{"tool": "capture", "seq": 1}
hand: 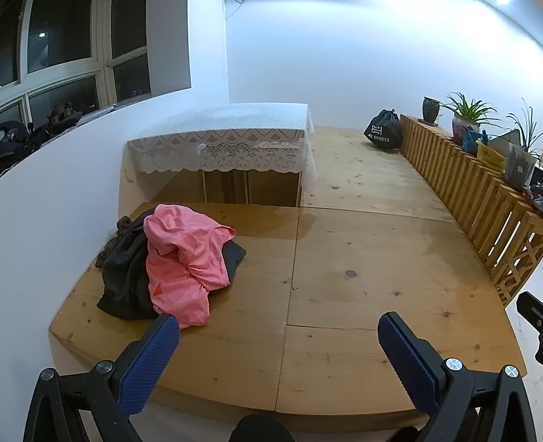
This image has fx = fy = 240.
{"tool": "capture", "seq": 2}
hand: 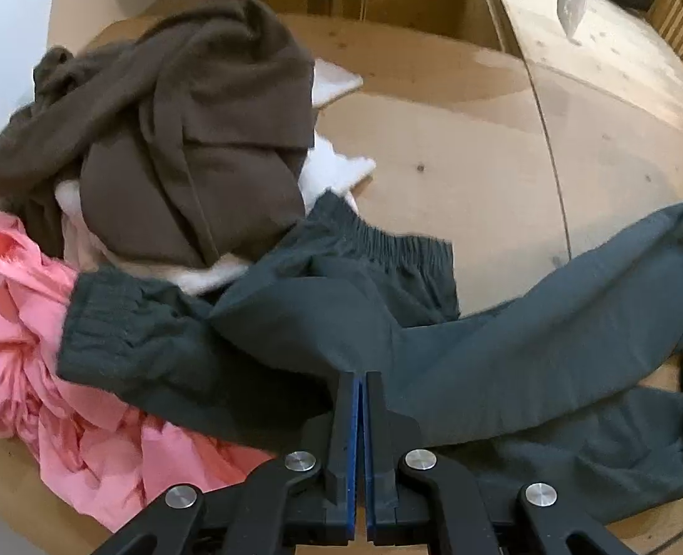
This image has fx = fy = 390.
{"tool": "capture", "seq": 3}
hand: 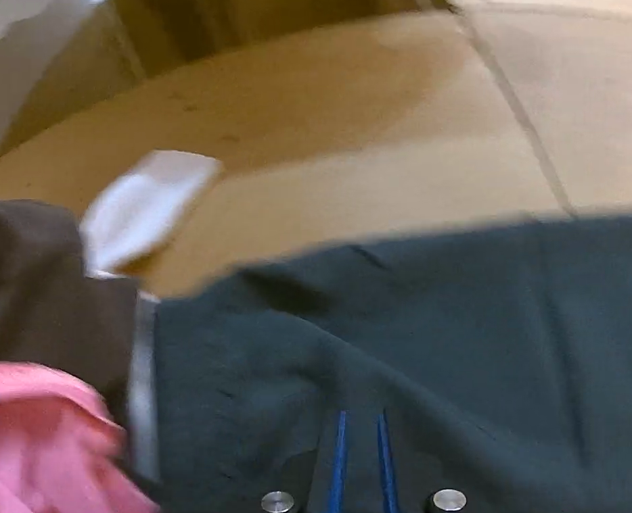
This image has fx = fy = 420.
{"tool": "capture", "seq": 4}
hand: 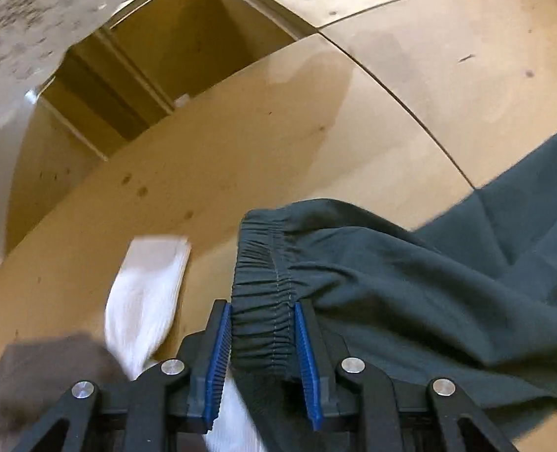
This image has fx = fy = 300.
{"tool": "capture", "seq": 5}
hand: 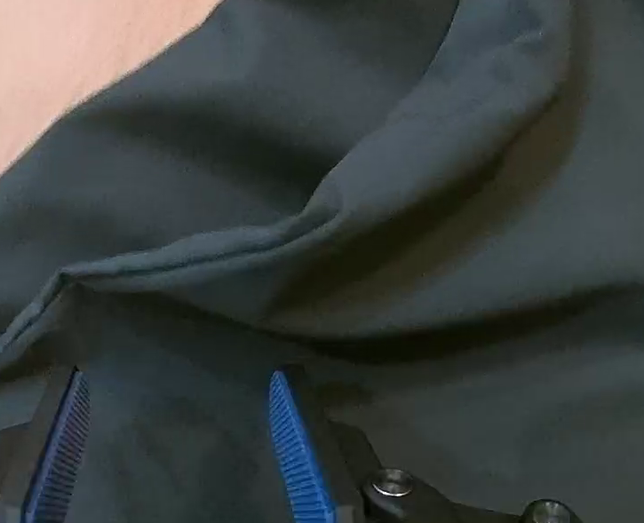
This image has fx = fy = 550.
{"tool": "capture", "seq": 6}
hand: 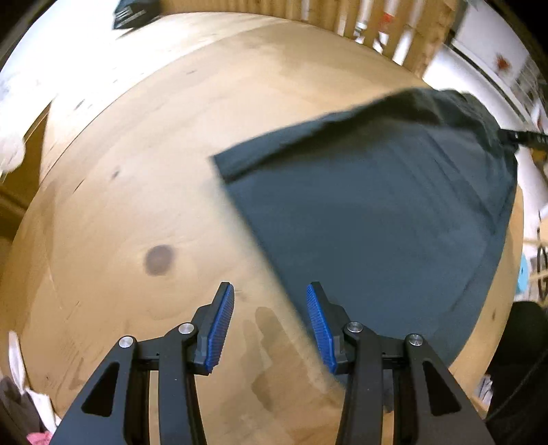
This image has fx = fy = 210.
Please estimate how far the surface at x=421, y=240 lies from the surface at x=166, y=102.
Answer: That's roughly 33.8 cm.
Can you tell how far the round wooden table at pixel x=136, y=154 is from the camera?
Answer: Depth: 19.6 cm.
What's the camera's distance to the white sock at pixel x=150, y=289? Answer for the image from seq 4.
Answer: It's 21.3 cm away.
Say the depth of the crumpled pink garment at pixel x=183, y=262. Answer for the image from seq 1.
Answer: 50.0 cm, roughly.
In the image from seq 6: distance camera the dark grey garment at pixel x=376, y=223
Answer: Around 14.6 cm.
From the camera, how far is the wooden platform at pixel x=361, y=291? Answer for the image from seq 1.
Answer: It's about 53.9 cm away.
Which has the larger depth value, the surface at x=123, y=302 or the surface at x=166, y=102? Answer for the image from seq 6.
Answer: the surface at x=166, y=102
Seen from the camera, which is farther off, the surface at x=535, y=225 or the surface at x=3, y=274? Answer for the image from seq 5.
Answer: The farther one is the surface at x=535, y=225.
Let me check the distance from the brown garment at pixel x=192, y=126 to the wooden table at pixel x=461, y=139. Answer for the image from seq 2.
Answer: About 25.6 cm apart.
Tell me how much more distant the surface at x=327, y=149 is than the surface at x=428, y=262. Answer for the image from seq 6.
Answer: That's about 3.4 cm.
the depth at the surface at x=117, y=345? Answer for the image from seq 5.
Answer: Around 14.0 cm.
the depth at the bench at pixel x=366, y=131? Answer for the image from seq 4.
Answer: Around 23.9 cm.
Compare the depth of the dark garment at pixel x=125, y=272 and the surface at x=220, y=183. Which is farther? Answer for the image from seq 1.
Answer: Farther: the surface at x=220, y=183
